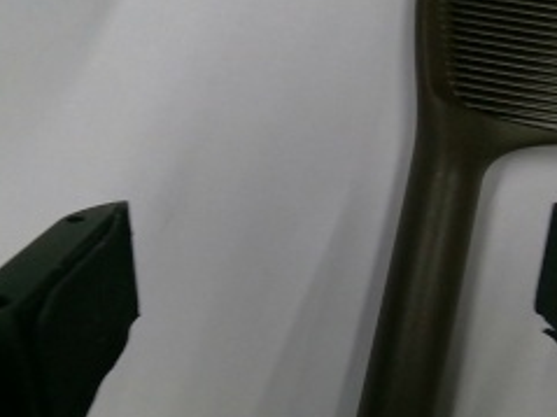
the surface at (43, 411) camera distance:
6.9 cm
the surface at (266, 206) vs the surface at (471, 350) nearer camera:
the surface at (471, 350)
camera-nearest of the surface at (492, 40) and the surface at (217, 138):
the surface at (492, 40)
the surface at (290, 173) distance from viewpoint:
15.1 cm
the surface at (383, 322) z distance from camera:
12.9 cm
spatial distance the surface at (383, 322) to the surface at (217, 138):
7.5 cm
